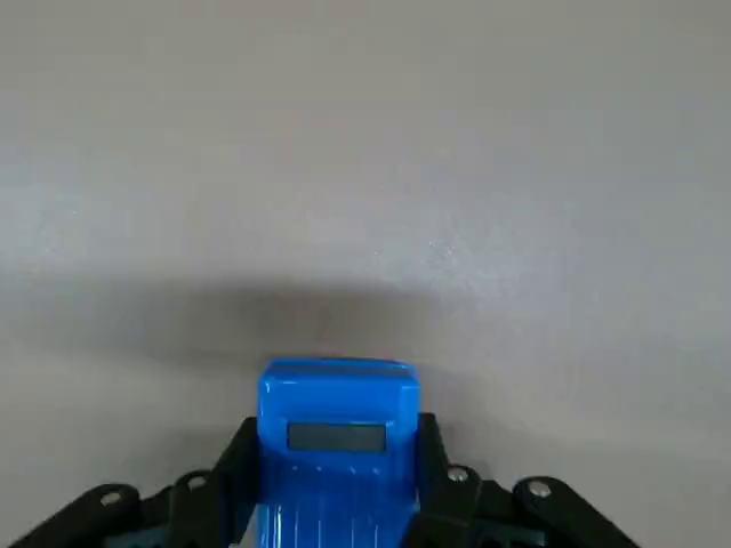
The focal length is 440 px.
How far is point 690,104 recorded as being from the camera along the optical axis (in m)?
0.169

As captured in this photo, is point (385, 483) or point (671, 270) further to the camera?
point (671, 270)

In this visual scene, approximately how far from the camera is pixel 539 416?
165 millimetres

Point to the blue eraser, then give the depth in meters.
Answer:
[338,422], 0.133 meters

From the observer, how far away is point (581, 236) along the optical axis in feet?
0.549

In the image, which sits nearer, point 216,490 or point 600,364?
point 216,490

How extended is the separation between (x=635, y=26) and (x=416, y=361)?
0.154m

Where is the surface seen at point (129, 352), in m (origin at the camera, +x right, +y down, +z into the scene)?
(-0.090, 0.029, 0.166)

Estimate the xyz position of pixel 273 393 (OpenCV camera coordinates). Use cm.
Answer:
(-2.8, 3.5, 13.3)

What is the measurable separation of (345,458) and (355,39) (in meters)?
0.151

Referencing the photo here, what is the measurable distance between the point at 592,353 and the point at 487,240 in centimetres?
5.8

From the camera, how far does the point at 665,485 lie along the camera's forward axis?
0.164 meters

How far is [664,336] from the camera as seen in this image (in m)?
0.166

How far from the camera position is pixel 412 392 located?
0.135m

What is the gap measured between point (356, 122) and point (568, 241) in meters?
0.092

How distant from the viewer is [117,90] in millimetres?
169

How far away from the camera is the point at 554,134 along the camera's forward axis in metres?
0.169

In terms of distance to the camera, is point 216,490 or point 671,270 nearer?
point 216,490
